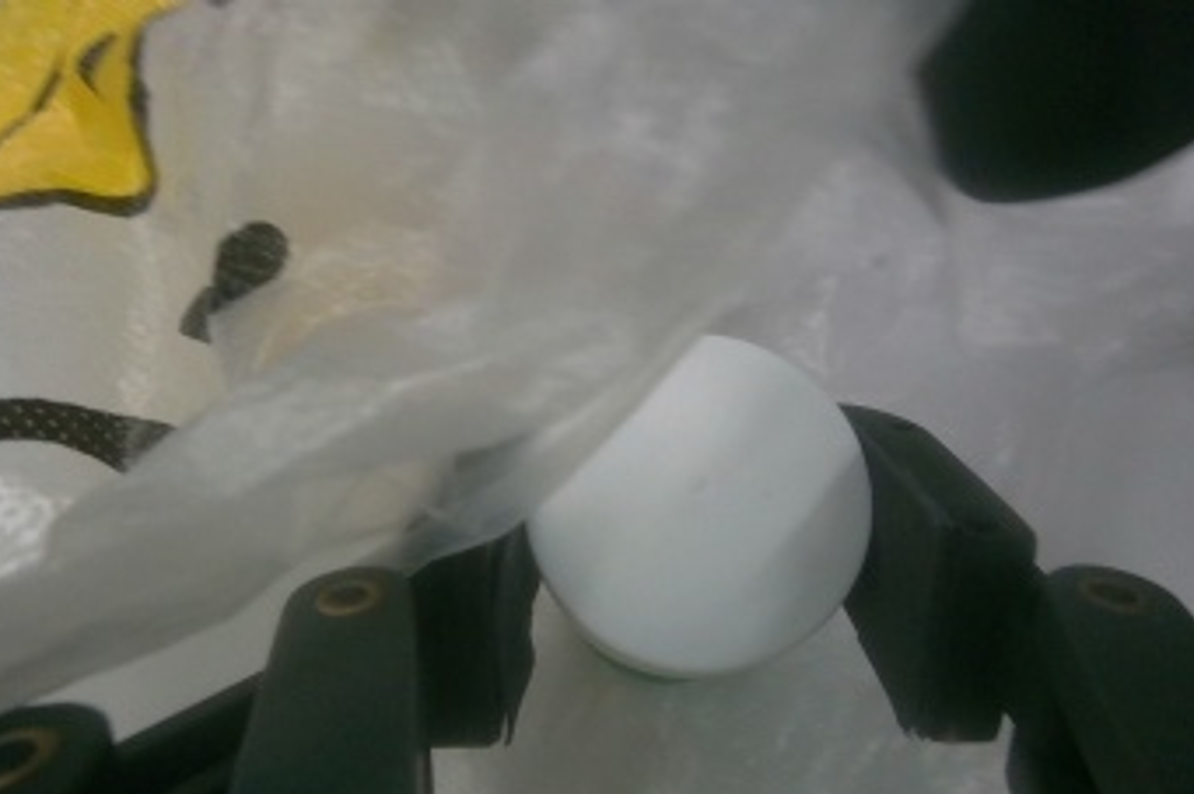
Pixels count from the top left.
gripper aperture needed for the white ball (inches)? Approx. 1.4 inches
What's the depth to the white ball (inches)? Approx. 2.9 inches
